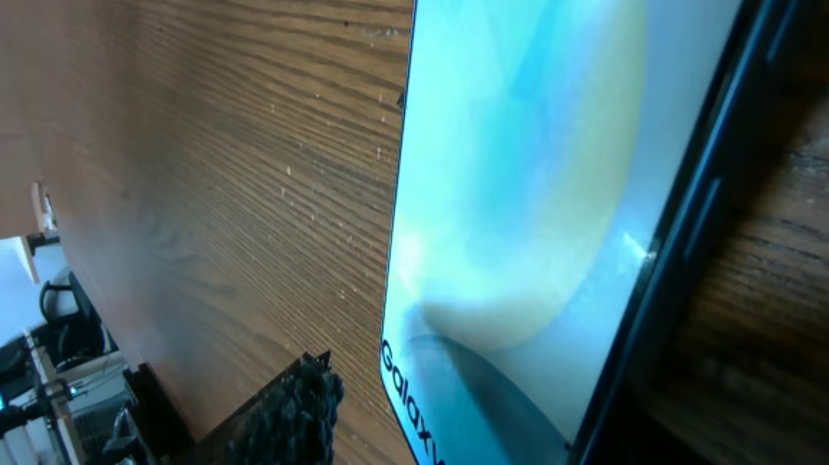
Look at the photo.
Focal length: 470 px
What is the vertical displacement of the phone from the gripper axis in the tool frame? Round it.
Should be 6 cm up.
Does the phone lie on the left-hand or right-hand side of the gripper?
Hmm, right.
